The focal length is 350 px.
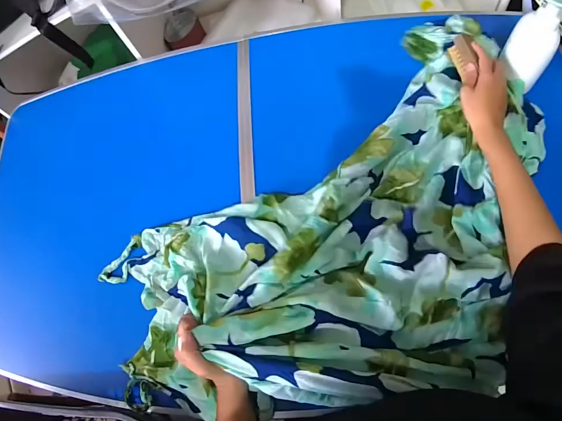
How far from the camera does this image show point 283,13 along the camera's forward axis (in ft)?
2.597

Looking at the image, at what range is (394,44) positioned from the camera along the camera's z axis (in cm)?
49.7

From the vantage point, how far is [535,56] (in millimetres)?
365

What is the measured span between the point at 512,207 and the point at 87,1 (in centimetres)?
63.5

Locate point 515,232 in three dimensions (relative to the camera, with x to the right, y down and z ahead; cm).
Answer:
(25.6, 3.0, 32.5)

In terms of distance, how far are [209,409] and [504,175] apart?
0.469 metres

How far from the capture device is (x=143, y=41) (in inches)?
28.75

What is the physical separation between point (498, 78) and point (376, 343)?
1.255 ft

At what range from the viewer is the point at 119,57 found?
762 millimetres

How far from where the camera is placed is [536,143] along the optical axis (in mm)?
423

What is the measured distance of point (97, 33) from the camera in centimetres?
70.4

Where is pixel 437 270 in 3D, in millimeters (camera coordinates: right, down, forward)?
(179, 72, 374)

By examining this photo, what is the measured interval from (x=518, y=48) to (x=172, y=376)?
65.3cm

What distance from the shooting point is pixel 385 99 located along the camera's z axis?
19.08 inches

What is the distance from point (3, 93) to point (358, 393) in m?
0.963

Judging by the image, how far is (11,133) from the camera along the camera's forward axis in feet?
2.168

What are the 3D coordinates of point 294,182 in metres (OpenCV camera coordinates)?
(0.019, -0.038, 0.486)
